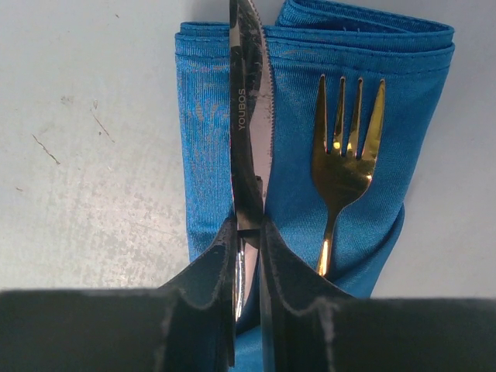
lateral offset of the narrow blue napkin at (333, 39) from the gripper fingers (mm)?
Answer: right 29 mm
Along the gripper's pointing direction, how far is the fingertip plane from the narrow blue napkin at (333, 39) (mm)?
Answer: approximately 29 mm
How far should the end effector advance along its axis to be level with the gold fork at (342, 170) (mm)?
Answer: approximately 9 mm
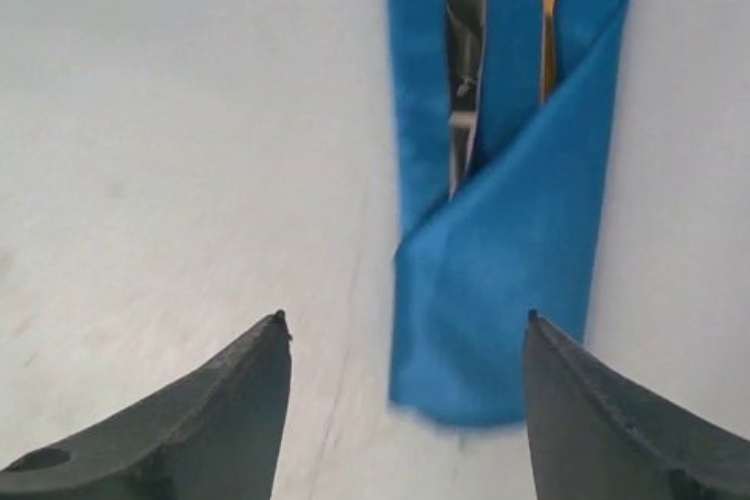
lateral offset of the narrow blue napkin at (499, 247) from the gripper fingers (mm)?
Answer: right 37 mm
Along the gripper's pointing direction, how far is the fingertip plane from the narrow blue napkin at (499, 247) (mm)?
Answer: approximately 89 mm
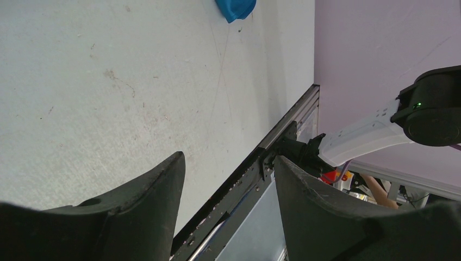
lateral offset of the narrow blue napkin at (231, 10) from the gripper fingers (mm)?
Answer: right 2 mm
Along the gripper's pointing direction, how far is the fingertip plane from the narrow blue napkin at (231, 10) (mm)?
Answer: approximately 270 mm
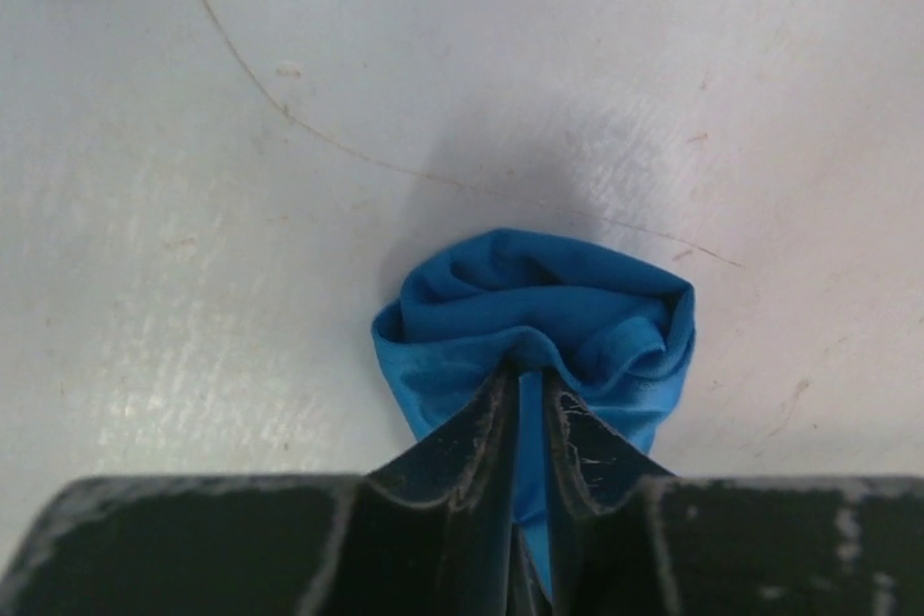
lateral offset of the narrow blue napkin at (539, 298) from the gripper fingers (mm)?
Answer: right 4 mm
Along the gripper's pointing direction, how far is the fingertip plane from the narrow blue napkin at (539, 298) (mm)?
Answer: approximately 6 mm
